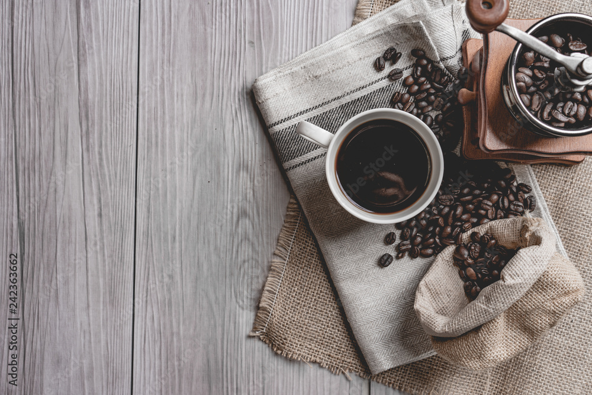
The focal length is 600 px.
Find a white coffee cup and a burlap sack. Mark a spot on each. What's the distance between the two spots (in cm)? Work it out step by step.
White coffee cup: at (351, 126), depth ≈ 42.7 cm
Burlap sack: at (499, 301), depth ≈ 42.1 cm
Offset across the image ≈ 16.2 cm
Depth offset = 42.7 − 42.1 = 0.6 cm
Straight-line distance = √(offset across the image² + depth offset²) = √(16.2² + 0.6²) = 16.2 cm
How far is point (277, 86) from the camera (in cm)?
47.2
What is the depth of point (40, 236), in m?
0.496
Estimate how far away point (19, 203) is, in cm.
49.5
